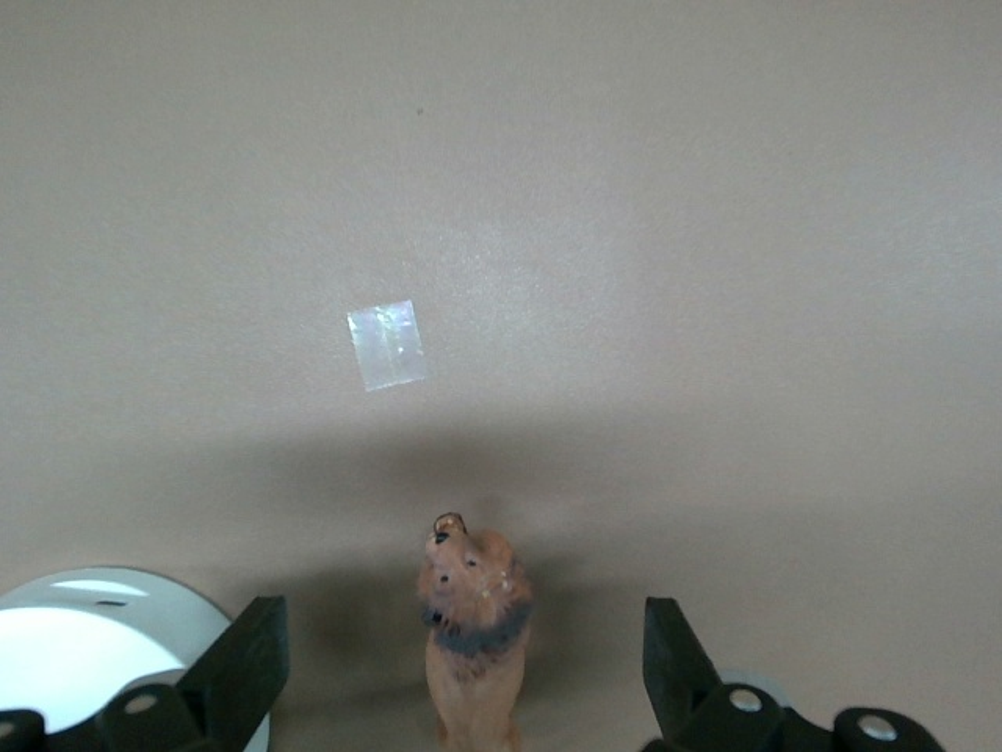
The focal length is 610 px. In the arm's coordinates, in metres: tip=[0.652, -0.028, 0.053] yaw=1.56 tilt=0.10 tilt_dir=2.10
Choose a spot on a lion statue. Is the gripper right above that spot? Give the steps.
Lion statue: at (470, 643)
Going straight down, the gripper lands at: (467, 612)
Gap right in the picture ≈ 0.000 m
Gap up in the picture ≈ -0.006 m
Picture right, in the arm's axes = (cos(yaw), sin(yaw)) = (cos(1.56), sin(1.56)) = (0.011, 1.000)
Picture up, in the arm's axes = (-sin(yaw), cos(yaw)) = (-1.000, 0.011)
Move = gap right · picture right + gap up · picture up = 0.000 · (0.011, 1.000) + (-0.006) · (-1.000, 0.011) = (0.006, 0.000) m
New position = tip + move = (0.652, -0.028) + (0.006, 0.000) = (0.658, -0.028) m
Length of the move = √(0.006² + 0.000²) = 0.006 m
Lined up (within 0.02 m)? 0.006 < 0.02, so yes
